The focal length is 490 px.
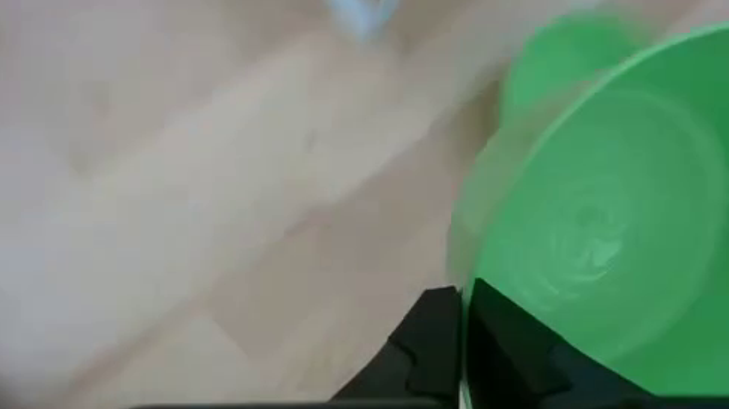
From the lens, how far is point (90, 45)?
11.08 inches

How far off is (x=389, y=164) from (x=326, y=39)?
0.087m

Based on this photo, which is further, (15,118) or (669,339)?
(15,118)

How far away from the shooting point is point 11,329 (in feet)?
0.909

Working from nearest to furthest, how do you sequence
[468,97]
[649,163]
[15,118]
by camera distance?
[649,163], [15,118], [468,97]

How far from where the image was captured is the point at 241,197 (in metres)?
0.297

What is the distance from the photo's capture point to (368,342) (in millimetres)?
311

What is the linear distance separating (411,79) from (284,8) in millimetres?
89

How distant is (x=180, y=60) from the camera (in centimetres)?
29.0

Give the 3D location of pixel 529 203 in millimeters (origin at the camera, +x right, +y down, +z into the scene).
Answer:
(47, 0, 133)

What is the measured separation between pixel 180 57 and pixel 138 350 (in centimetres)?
17.0

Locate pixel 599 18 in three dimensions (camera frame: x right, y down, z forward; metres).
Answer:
(0.148, -0.117, 0.291)

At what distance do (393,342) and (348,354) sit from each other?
0.247 metres

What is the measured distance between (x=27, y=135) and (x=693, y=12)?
1.515 ft

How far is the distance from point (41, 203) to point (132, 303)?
73 mm

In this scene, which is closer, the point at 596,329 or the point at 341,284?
the point at 596,329

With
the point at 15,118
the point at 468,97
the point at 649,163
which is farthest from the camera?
the point at 468,97

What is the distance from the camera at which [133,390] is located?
0.288m

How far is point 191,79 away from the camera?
291 millimetres

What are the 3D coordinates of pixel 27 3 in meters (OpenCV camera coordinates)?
(-0.180, -0.108, 0.276)

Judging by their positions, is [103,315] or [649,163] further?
[103,315]

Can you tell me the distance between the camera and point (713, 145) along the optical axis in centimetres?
13.5

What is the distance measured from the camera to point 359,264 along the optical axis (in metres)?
0.309
